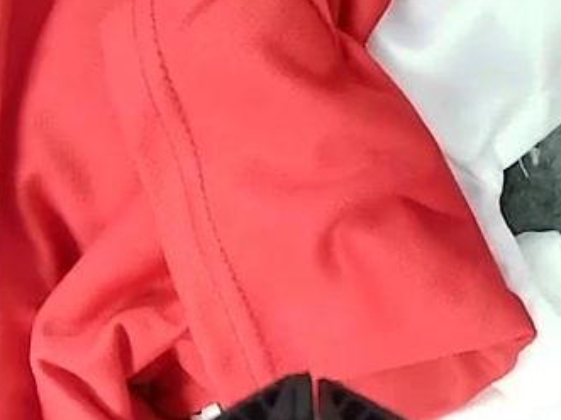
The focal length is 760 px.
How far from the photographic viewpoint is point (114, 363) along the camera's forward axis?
0.208 meters

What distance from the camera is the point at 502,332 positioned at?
180 millimetres

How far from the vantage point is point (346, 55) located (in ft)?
0.635

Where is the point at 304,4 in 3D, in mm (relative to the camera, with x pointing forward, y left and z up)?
(183, -6, 48)

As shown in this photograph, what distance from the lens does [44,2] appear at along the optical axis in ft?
0.710

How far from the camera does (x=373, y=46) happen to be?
8.04 inches

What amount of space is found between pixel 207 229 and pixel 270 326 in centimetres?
3.0

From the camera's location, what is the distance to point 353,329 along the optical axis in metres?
0.191

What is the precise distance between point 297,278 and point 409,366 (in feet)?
0.123

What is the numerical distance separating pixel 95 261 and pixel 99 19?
63 millimetres

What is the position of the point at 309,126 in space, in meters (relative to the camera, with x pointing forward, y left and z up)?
(0.185, -0.007, 0.020)

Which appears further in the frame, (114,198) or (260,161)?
(114,198)

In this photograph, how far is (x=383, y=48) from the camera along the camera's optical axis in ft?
0.670

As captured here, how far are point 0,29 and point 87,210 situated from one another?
51mm

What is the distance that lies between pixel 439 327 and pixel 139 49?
0.098 metres

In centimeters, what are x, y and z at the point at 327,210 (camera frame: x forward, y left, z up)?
(18.7, -1.2, 0.0)

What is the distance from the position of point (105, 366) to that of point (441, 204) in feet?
0.325

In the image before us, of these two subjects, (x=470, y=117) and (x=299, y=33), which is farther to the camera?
(x=470, y=117)

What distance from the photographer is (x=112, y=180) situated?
21.4 cm

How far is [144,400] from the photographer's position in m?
0.235
